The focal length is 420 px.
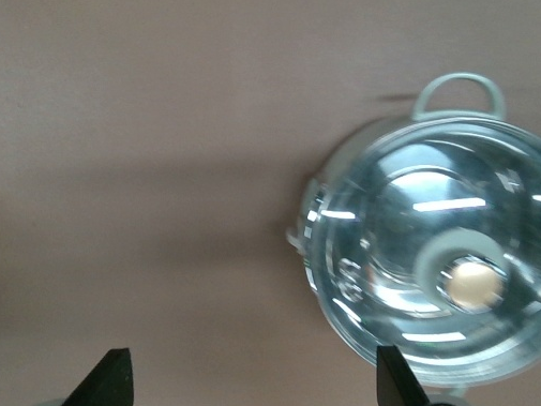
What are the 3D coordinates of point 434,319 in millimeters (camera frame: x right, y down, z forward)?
(173, 123, 430)

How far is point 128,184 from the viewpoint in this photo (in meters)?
0.511

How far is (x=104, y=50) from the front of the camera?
48.0 cm

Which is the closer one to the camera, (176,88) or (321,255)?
(321,255)

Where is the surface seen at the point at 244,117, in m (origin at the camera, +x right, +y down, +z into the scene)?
(-0.029, -0.098, 0.478)

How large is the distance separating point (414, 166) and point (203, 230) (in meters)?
0.257

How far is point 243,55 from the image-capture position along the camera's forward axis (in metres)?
0.463

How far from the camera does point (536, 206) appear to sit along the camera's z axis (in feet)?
1.246

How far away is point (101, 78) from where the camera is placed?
48.7cm

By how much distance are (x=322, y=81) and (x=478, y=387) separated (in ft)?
1.394

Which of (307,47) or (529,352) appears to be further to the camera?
(307,47)

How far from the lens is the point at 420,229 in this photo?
44.0 cm

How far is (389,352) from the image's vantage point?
138 mm

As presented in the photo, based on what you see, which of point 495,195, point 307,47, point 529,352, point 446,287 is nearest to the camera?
point 446,287

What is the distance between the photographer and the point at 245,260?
514mm

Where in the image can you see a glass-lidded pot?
[451, 266]

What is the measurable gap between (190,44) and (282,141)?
150 mm

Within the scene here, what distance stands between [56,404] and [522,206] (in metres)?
0.645
